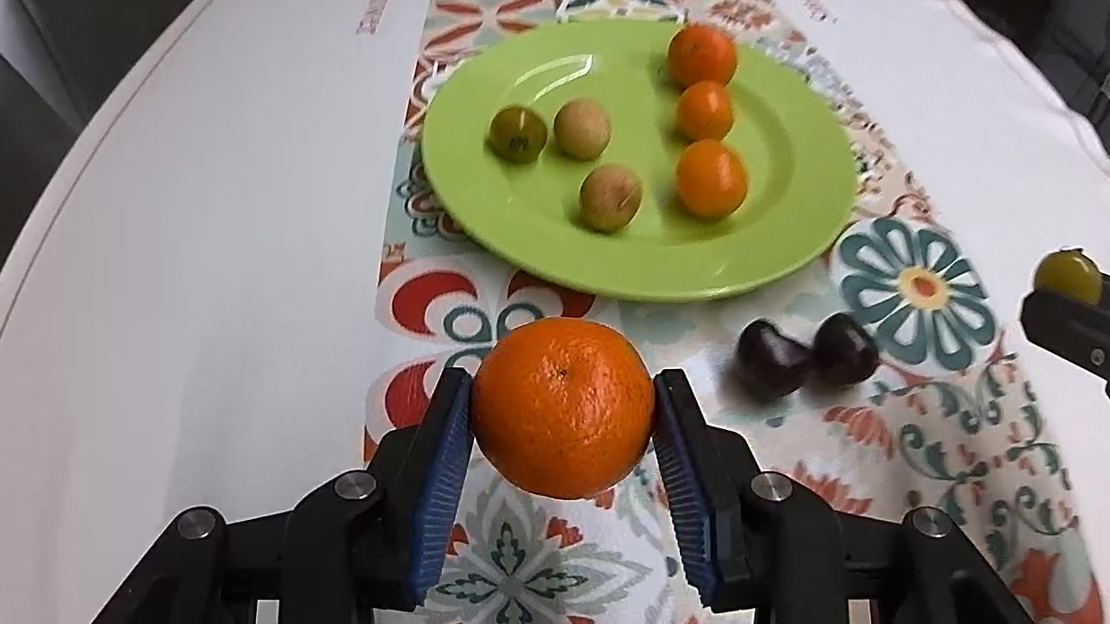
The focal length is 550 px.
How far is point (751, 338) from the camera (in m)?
0.187
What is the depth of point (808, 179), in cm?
25.0
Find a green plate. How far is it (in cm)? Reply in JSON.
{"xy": [521, 210], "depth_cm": 23.6}
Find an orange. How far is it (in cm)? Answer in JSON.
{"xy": [566, 388], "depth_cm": 10.2}
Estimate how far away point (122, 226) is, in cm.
25.4
